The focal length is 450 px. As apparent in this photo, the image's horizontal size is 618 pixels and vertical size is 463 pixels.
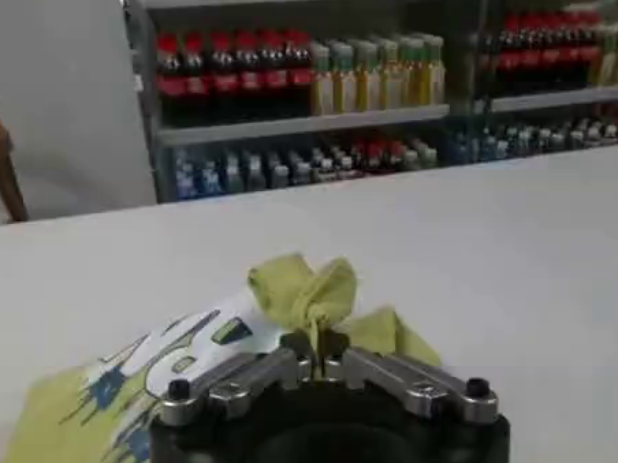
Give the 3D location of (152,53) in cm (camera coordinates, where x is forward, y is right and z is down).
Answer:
(131.6, -46.8, -53.0)

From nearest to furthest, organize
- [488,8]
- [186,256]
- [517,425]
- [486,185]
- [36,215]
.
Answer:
[517,425] → [186,256] → [486,185] → [488,8] → [36,215]

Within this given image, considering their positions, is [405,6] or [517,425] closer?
[517,425]

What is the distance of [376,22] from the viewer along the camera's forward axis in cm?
165.1

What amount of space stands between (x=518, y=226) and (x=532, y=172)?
198mm

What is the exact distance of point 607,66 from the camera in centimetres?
156.7

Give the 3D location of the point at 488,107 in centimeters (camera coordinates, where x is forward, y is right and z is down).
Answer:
(138.7, 54.1, -37.7)

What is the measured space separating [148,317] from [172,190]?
1.10 meters

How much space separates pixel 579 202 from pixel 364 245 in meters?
0.29

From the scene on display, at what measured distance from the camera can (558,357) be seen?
0.33 meters

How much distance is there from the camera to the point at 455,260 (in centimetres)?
45.8

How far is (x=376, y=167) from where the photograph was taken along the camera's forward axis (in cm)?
147.7

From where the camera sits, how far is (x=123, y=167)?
181.8 cm

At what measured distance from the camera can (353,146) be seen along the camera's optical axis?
1551 mm

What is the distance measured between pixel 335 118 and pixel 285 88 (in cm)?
17.3

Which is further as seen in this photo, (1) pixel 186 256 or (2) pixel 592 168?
(2) pixel 592 168

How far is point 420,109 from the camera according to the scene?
1418 millimetres
